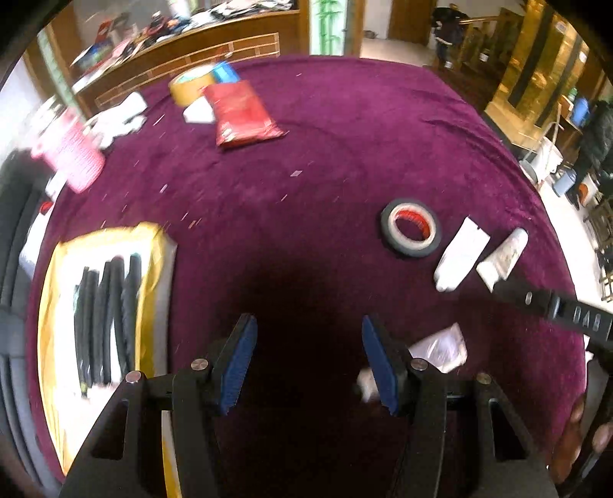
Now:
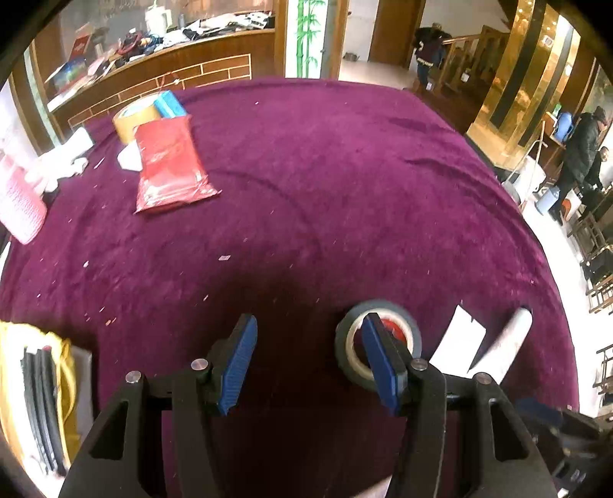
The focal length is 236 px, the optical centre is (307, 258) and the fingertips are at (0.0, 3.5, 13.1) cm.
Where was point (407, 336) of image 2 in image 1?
[429, 223]
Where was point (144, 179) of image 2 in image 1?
[223, 121]
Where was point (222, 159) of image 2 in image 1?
[279, 113]
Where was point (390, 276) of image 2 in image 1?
[416, 191]
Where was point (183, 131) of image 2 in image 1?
[248, 90]
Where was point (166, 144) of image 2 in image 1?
[237, 98]
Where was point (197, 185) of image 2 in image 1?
[268, 128]
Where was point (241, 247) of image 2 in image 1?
[307, 168]
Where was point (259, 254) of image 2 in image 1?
[320, 173]
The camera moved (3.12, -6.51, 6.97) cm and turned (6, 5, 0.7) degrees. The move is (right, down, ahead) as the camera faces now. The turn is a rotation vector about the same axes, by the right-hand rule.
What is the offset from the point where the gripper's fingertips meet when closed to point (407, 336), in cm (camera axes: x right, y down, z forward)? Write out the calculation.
Match in image 1: (429, 223)
Lens distortion: too large to triangulate
Depth: about 14.2 cm
Right of the camera: about 6.7 cm
Down from the camera: about 5.2 cm
Offset = (right, down, depth) - fingertips = (6.7, 5.2, 14.2) - (0.0, 3.5, 13.1) = (6.7, 1.7, 1.1) cm
Between the fingers? no
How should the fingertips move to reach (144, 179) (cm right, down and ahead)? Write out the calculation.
Match in image 1: (223, 121)
Lens distortion: too large to triangulate
Depth: about 18.0 cm
Right of the camera: about -15.9 cm
Down from the camera: about -7.8 cm
Offset = (right, down, depth) - fingertips = (-15.9, -7.8, 18.0) - (0.0, 3.5, 13.1) = (-15.9, -11.3, 4.9) cm
Between the fingers? no
